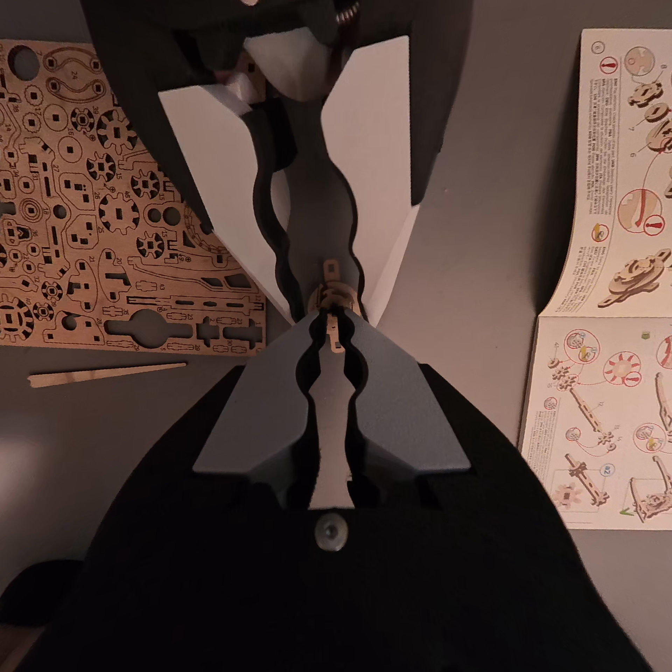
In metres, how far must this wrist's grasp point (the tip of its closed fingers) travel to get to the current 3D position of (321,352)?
0.04

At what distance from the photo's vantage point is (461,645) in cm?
3.9

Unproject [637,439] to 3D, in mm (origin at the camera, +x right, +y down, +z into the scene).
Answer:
(201, 69, 189)

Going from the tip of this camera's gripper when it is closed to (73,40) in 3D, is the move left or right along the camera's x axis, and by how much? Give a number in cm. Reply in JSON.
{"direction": "left", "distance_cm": 13.6}

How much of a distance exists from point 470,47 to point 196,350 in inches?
8.98

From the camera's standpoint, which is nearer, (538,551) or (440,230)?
(538,551)

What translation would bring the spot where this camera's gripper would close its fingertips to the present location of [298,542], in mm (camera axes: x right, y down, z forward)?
(-5, 49, -104)

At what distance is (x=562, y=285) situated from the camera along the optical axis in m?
0.16

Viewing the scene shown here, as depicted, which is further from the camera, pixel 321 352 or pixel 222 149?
pixel 321 352

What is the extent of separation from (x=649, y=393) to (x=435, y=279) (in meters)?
0.16

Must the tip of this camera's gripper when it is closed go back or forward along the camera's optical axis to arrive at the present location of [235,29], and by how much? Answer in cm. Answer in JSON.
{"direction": "back", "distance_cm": 8.0}

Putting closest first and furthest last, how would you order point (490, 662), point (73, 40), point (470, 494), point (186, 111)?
point (490, 662), point (470, 494), point (186, 111), point (73, 40)

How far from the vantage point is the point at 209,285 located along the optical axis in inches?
6.74

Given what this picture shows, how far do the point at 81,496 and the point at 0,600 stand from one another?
9.7 centimetres

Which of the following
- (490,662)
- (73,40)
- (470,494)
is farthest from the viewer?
(73,40)

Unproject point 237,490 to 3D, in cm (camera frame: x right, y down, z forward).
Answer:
(-2.1, 3.3, 6.1)

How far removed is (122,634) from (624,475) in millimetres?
281

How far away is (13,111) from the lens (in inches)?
6.04

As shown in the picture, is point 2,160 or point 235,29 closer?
point 235,29

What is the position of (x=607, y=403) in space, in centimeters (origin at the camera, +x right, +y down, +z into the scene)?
(17.7, 4.4, 18.4)

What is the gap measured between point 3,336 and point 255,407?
0.21m

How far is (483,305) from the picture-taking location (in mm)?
174

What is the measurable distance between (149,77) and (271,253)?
58 millimetres

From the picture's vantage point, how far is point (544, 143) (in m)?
0.16

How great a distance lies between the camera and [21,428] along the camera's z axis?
0.632ft

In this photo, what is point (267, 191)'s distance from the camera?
0.11 meters

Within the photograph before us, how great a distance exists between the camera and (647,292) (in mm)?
159
